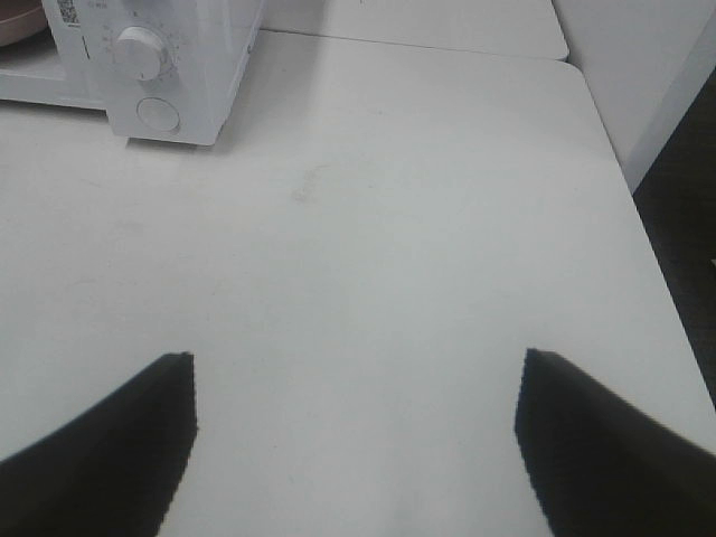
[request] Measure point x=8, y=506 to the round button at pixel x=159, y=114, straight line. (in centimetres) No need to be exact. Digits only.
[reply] 45
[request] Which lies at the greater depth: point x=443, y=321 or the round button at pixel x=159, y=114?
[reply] round button at pixel x=159, y=114
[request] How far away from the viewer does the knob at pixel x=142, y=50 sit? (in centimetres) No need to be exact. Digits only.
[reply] 42
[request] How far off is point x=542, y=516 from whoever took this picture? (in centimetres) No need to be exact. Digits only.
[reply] 32
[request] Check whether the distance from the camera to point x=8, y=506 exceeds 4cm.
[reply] yep
